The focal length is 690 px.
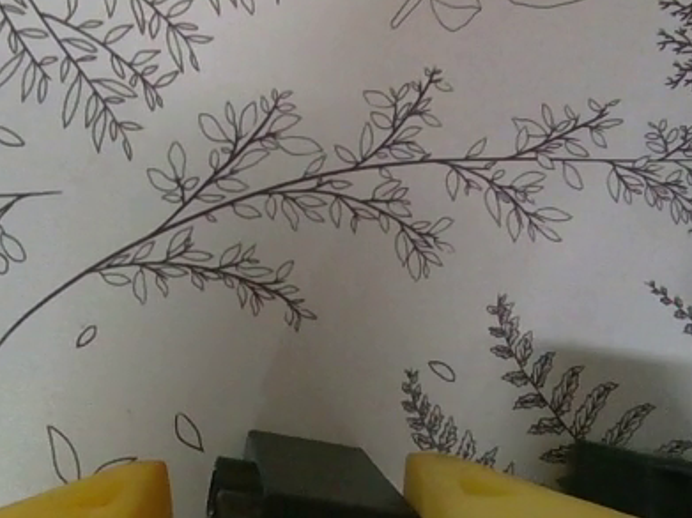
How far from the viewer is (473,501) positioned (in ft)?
0.26

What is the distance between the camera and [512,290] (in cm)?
12.0

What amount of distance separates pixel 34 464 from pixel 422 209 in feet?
0.24

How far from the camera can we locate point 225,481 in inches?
3.78

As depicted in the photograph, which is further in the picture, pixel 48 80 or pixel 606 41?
pixel 606 41

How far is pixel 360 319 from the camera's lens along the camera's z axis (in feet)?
0.38

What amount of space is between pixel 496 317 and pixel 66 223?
7.2 cm

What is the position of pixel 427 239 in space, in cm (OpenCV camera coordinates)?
(1.3, -0.3, 11.7)

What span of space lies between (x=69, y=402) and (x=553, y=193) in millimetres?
87

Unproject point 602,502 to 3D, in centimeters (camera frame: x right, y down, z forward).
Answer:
(3.9, 3.7, 11.1)

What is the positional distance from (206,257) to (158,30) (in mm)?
37

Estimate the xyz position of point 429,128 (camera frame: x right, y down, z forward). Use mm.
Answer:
(14, -22, 118)

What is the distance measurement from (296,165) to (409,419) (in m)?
0.05

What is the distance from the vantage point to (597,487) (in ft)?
0.37

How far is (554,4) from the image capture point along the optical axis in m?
0.12

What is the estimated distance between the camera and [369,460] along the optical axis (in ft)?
0.35

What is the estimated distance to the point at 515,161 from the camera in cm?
12.1

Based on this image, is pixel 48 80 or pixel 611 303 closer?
pixel 48 80

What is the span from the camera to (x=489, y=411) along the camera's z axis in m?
0.12
